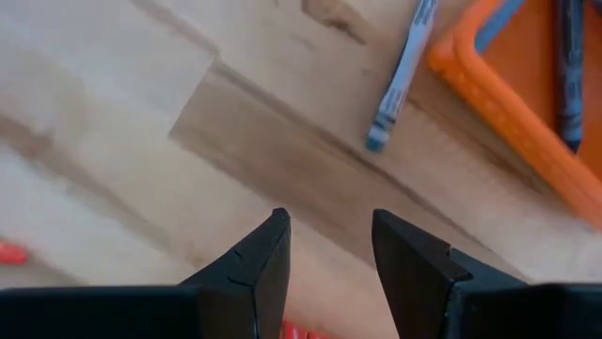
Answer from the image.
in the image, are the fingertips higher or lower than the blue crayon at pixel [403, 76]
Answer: lower
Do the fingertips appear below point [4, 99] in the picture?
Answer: yes
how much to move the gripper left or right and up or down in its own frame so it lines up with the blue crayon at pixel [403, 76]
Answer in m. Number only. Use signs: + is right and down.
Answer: [+0.028, -0.048]
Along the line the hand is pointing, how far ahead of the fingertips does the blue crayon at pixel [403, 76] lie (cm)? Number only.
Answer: 3.4
